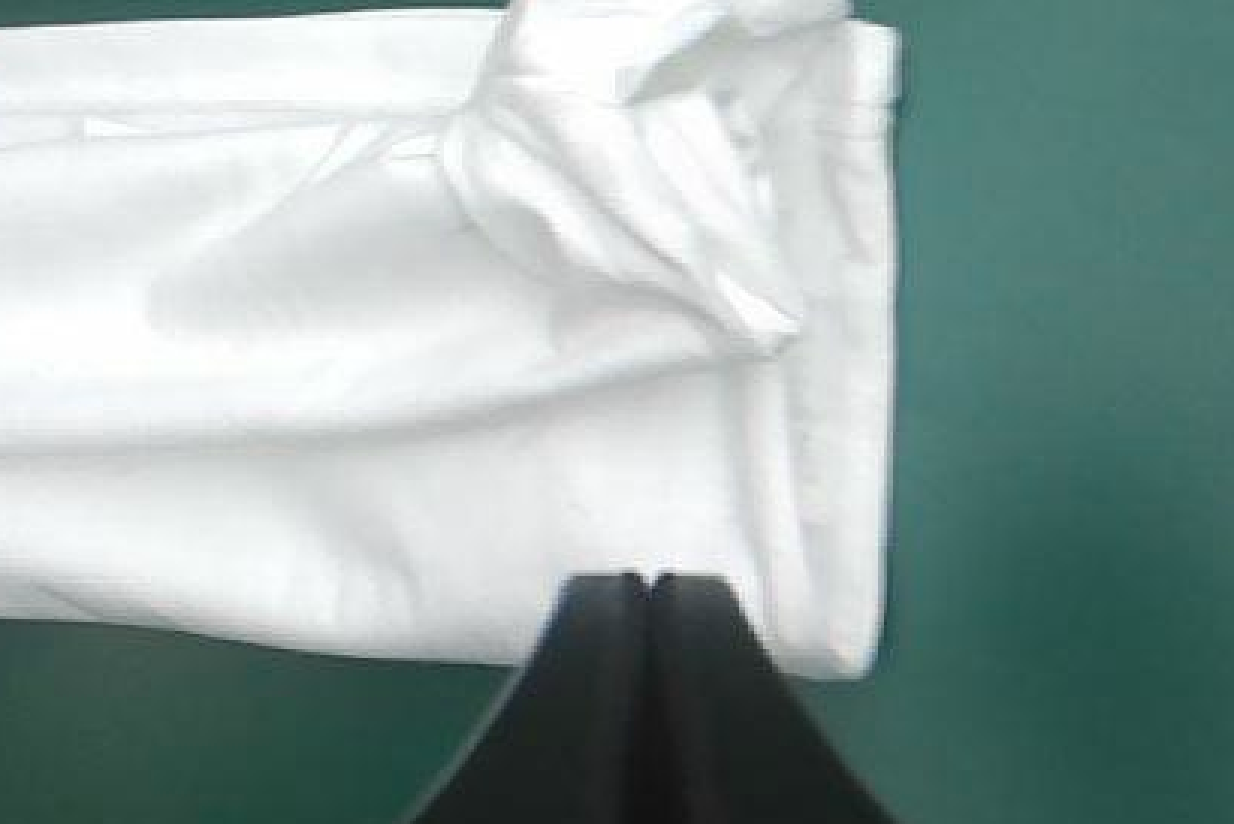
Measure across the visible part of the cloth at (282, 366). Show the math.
Physical size ≈ 14.5 cm
Endpoints: (282, 19), (282, 644)
Size in the image = 644 - 19 = 625 px
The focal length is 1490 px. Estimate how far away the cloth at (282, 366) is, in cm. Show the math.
Depth = focal length * physical size / size in the image = 1490 * 14.5 / 625 = 34.6 cm
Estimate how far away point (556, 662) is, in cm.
10.1
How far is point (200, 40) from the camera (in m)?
0.359
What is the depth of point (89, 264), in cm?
36.4
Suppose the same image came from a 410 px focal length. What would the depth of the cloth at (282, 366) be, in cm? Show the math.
Depth = focal length * physical size / size in the image = 410 * 14.5 / 625 = 9.5 cm
